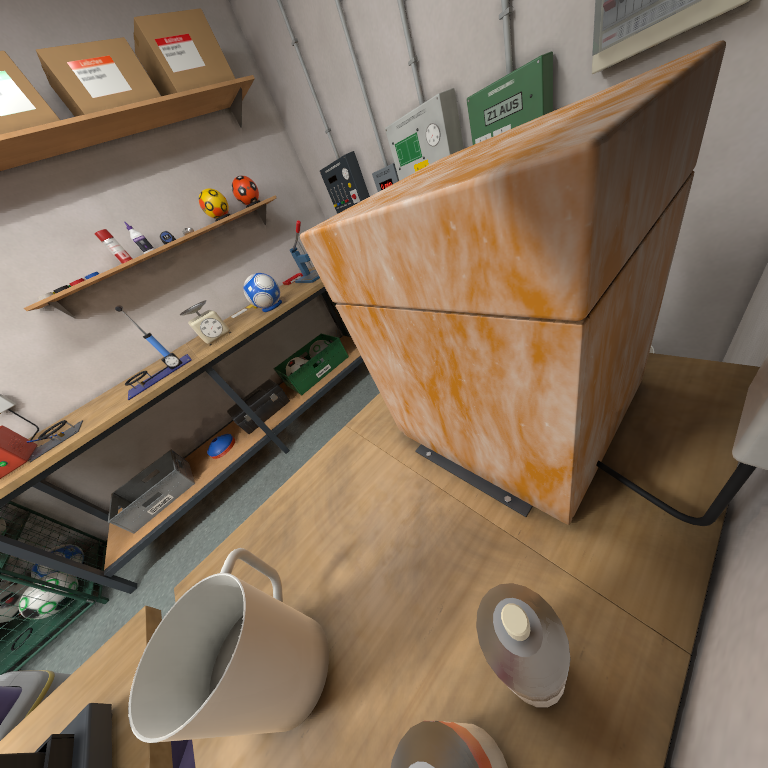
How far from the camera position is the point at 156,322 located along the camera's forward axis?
1.871 meters

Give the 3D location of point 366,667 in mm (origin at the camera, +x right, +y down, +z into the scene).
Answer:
(-21, 334, 323)

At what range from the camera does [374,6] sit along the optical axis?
1.228m

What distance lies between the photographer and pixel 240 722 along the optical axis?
0.799ft

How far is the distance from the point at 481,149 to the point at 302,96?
2.286m

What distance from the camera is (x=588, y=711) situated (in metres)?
0.247

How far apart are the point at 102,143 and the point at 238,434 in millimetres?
1876

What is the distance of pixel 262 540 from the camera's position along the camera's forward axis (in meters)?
0.506

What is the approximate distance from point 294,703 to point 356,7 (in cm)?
230.6

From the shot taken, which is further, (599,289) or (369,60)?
(369,60)

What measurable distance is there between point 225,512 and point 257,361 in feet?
3.861

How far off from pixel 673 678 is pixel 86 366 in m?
2.593

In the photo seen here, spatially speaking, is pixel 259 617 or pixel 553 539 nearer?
pixel 259 617

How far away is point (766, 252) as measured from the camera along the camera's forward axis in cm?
92.9

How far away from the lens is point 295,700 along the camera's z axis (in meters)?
0.288

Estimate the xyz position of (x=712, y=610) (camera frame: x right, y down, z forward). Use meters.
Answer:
(0.303, 0.209, 0.253)

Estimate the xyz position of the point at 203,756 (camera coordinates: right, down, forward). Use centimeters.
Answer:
(-20.9, 43.1, 31.8)

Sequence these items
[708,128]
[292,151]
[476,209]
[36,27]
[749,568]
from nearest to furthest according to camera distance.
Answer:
[476,209] < [749,568] < [708,128] < [36,27] < [292,151]

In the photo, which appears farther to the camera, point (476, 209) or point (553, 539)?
point (553, 539)

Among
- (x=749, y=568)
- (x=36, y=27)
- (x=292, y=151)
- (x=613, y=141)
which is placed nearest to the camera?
(x=613, y=141)

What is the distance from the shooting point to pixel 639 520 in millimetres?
332

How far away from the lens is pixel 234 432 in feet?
7.056

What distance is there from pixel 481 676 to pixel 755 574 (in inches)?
9.91
